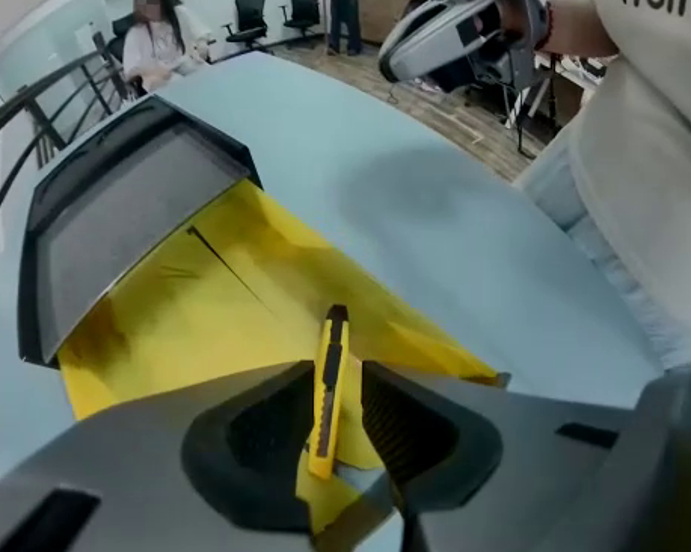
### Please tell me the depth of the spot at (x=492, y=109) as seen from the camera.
160.8 centimetres

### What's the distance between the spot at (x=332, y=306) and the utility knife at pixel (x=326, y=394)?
5.3 centimetres

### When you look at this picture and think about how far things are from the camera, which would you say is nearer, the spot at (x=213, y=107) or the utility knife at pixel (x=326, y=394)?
the utility knife at pixel (x=326, y=394)

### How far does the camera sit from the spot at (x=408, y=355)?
13.9 centimetres

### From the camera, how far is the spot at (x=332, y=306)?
14.6 centimetres

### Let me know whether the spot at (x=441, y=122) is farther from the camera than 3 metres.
no

